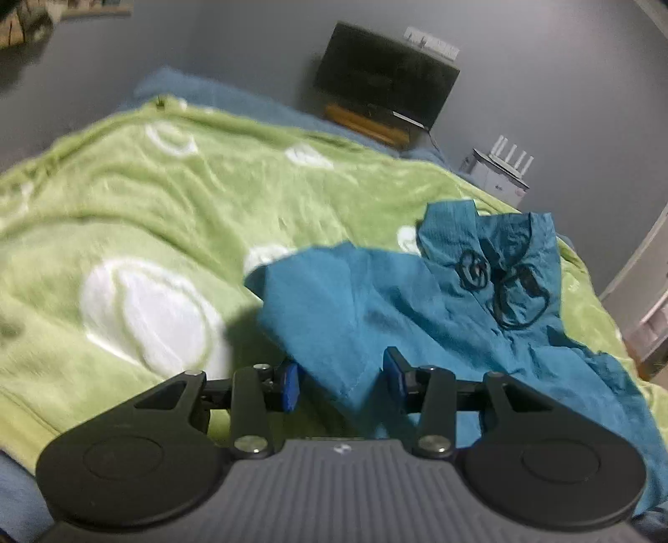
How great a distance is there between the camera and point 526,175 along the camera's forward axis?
67.03 inches

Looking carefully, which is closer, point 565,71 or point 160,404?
point 160,404

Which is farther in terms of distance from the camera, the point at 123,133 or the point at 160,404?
the point at 123,133

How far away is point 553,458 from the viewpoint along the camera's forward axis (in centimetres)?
4.6

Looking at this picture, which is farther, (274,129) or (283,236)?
(274,129)

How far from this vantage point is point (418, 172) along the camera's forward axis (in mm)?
725

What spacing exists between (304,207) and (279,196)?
1.86 inches

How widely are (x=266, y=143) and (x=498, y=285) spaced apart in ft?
1.735

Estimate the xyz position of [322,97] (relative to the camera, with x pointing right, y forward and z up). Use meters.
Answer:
(-0.098, 1.759, 1.177)

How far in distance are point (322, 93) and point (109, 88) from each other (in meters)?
1.410

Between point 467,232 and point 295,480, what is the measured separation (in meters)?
0.545

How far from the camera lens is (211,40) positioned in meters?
1.645

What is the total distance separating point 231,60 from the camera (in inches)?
68.03

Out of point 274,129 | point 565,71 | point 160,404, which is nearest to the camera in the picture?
point 160,404

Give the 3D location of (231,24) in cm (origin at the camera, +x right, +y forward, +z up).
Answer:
(-74.6, 155.1, 181.1)

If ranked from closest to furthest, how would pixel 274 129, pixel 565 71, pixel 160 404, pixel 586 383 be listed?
pixel 160 404 < pixel 586 383 < pixel 274 129 < pixel 565 71

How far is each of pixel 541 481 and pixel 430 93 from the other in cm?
189.7

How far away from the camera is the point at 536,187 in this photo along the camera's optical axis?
5.621 feet

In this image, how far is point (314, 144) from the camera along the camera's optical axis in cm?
66.1

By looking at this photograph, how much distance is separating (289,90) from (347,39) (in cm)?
55.1

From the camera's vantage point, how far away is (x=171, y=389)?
0.081 m

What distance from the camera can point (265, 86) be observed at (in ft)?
5.906

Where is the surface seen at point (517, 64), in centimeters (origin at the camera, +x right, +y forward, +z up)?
(113.8, 135.8, 135.5)
